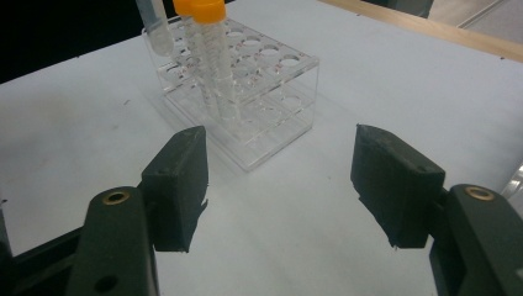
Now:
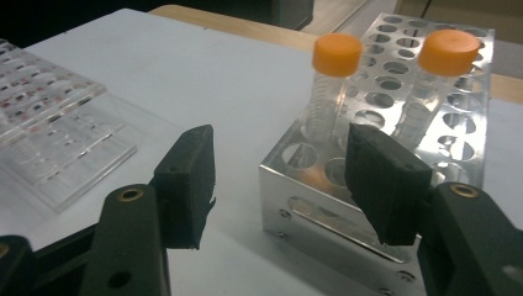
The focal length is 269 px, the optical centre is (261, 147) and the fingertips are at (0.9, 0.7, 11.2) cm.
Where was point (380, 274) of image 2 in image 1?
out of view
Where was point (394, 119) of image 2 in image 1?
out of view
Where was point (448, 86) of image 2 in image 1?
out of view
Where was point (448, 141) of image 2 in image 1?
out of view
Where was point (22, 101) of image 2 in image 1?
[242, 65]
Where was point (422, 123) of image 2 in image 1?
out of view
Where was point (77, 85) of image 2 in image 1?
[286, 56]
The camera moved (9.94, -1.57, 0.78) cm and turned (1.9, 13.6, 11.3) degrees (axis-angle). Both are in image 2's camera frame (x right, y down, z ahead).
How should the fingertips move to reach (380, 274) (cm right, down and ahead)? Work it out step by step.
Match in image 1: out of view, so can't triangulate
Depth by eye ≈ 14.5 cm
Right of the camera = (x - centre x) × depth / focal length = (380 - 261) × 14.5 / 269 = 6.4 cm
Down from the camera = (y - centre y) × depth / focal length = (274 - 147) × 14.5 / 269 = 6.8 cm
From the fingertips = (right, down, depth) - fingertips = (6.4, 6.8, 14.5) - (0.9, 0.7, 11.2) = (5.5, 6.1, 3.3) cm
Is that point where the fingertips would close? no
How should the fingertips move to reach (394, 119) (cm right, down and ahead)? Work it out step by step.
Match in image 1: out of view, so can't triangulate
Depth by eye ≈ 16.2 cm
Right of the camera = (x - centre x) × depth / focal length = (394 - 261) × 16.2 / 269 = 8.0 cm
Down from the camera = (y - centre y) × depth / focal length = (119 - 147) × 16.2 / 269 = -1.7 cm
From the fingertips = (right, down, depth) - fingertips = (8.0, -1.7, 16.2) - (0.9, 0.7, 11.2) = (7.1, -2.4, 5.0) cm
Is that point where the fingertips would close? no
